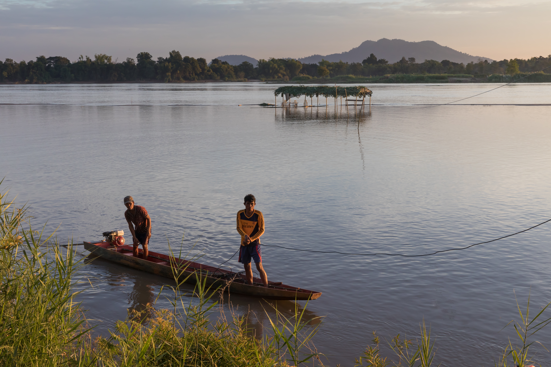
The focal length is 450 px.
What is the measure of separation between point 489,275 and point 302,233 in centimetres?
422

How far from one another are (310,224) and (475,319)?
527cm

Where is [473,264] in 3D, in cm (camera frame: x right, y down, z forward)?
(403, 165, 917)

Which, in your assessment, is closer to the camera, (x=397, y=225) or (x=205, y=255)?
(x=205, y=255)

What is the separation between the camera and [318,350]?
6.36 m

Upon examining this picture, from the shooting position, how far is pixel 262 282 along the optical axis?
7.72 m

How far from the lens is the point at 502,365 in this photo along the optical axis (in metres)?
5.83

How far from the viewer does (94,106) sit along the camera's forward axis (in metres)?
59.0

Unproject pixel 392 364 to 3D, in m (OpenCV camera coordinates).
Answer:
(1.55, 2.40, 5.99)

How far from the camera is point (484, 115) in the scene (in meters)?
41.4

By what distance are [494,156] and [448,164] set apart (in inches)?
122

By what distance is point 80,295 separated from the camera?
8.16 meters

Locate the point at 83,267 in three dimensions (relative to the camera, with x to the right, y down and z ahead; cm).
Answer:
(-404, 178, 949)

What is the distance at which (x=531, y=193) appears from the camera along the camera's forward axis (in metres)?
14.2

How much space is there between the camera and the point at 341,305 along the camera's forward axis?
24.9ft

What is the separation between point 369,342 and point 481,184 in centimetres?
1098

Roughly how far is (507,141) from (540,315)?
20784mm

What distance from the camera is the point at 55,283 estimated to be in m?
5.00

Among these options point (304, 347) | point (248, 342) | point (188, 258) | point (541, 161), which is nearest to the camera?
point (248, 342)

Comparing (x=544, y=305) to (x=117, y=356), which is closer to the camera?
(x=117, y=356)

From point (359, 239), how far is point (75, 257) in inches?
256

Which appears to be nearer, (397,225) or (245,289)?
(245,289)

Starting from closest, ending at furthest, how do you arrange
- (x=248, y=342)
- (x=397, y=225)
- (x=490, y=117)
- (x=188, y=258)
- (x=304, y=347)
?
(x=248, y=342) → (x=304, y=347) → (x=188, y=258) → (x=397, y=225) → (x=490, y=117)
